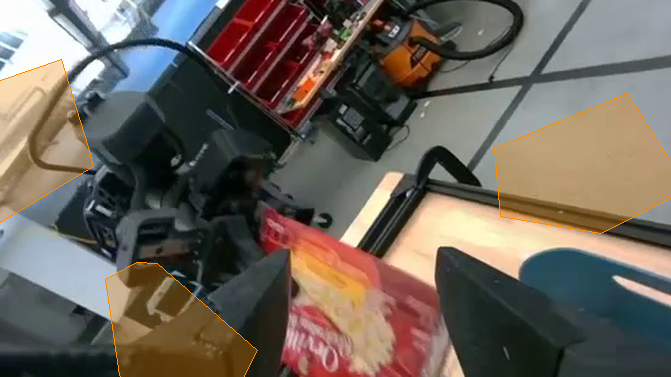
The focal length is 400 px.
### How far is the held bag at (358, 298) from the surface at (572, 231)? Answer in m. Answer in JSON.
{"estimate_m": 0.37}

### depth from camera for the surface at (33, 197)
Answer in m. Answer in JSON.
{"estimate_m": 4.25}

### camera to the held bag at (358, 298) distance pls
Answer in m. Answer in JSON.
{"estimate_m": 0.25}

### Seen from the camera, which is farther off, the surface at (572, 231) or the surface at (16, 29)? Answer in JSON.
{"estimate": "surface at (16, 29)"}

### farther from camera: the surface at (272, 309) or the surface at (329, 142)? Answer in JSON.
{"estimate": "surface at (329, 142)"}

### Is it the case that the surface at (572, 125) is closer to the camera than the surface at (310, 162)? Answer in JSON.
{"estimate": true}

